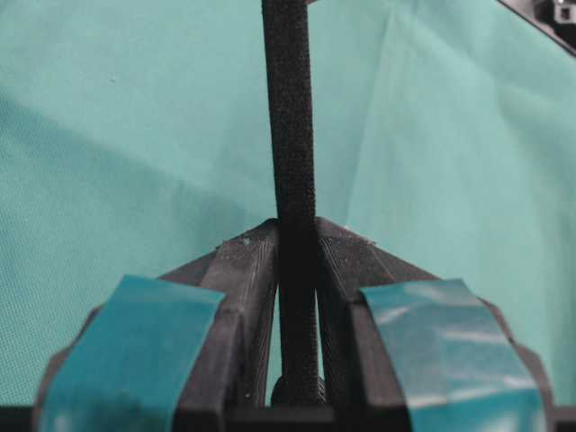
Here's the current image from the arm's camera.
Between the point at <461, 47> and the point at <33, 58>, the object deeper in the scene is the point at <461, 47>.
The point at <398, 238> is at a depth of 37.5 centimetres.
The scene depth at the point at <248, 127> is 35.7 centimetres.
Looking at the point at <17, 328> and the point at <78, 16>, the camera sits closer to the point at <17, 328>.
The segment joining the point at <461, 47> and the point at <398, 238> has a length of 23.9 centimetres.
In camera coordinates, the point at <480, 183> has a depth of 44.8 centimetres.
